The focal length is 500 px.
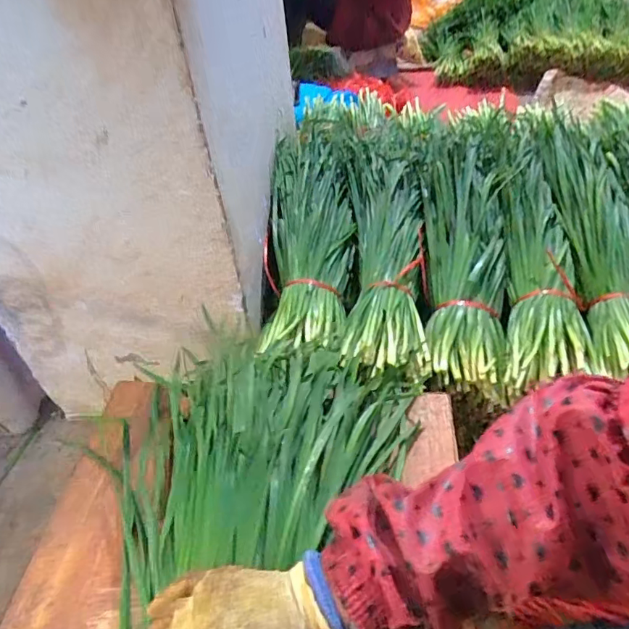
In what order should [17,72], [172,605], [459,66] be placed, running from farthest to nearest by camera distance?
[459,66] > [17,72] > [172,605]

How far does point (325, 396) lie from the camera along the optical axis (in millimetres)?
524

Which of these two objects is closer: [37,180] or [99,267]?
[37,180]

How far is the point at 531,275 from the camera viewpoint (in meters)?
0.635

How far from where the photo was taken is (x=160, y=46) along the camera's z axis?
0.428m

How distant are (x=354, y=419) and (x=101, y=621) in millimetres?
269

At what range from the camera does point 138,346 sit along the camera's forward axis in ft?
2.352

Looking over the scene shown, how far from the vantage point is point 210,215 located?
1.825 ft

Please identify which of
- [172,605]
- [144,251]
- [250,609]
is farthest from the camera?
[144,251]

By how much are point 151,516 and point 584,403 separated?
372mm

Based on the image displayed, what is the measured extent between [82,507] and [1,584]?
370 millimetres

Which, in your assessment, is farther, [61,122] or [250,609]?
[61,122]

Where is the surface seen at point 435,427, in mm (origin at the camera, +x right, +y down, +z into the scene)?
(124, 116, 508)

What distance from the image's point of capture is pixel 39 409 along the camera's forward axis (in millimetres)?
836

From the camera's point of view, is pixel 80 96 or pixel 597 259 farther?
pixel 597 259

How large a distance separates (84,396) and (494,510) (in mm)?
700

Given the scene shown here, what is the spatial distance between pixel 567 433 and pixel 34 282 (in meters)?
0.630

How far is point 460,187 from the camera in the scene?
0.722 metres

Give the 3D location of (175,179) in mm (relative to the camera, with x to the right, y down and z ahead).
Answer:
(-148, -144, 528)

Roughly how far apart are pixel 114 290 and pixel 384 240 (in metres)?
0.369

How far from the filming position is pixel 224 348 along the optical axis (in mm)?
575

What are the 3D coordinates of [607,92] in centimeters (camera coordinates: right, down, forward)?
(89.5, -67.8, 151.5)

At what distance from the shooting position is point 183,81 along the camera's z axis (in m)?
0.444
